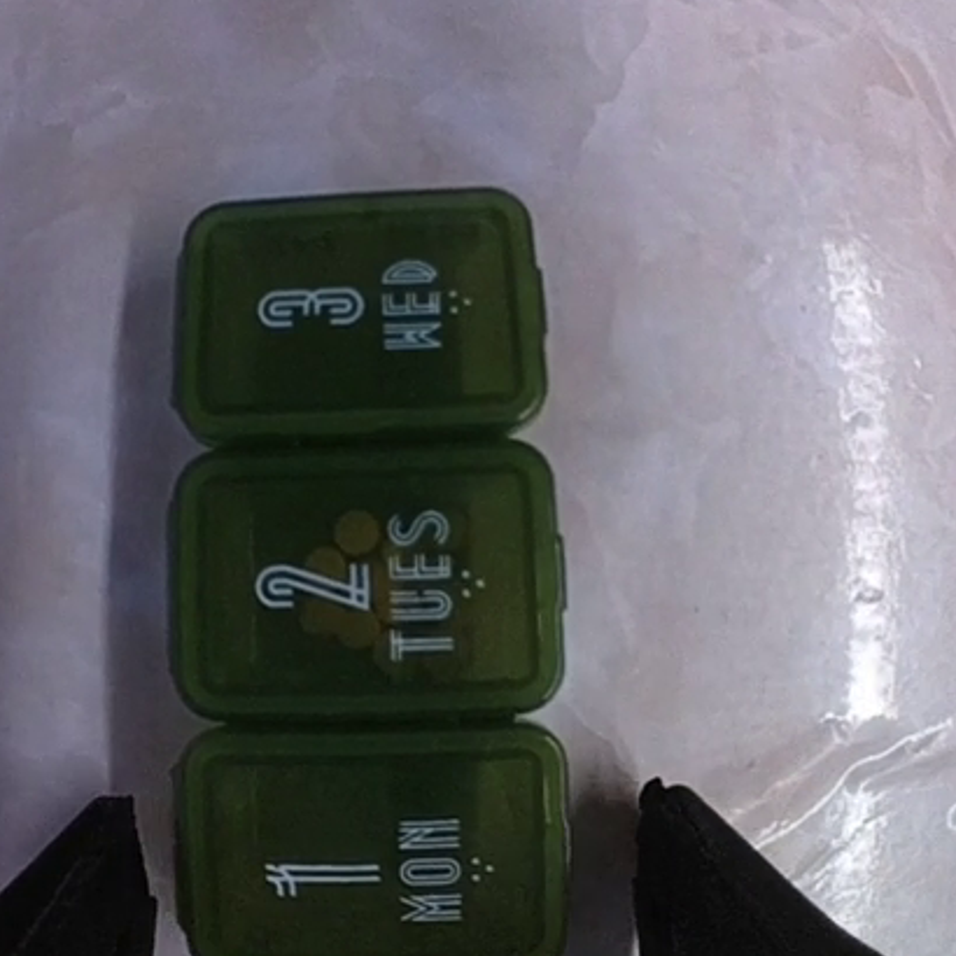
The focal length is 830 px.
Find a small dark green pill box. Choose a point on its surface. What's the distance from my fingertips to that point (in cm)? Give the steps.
Where the fingertips would meet: pixel (390, 835), depth ≈ 9.4 cm
Small dark green pill box: pixel (360, 315), depth ≈ 8.8 cm
Ahead = object depth − fingertip depth = 8.8 − 9.4 = -0.6 cm
Right of the fingertips ≈ -0.3 cm
Down from the fingertips ≈ -6.3 cm
Distance = √(ahead² + right² + down²) = √((-0.6)² + (-0.3)² + (-6.3)²) = 6.3 cm
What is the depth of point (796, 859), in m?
0.09
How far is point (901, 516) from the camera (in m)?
0.10
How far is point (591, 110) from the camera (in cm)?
11.9
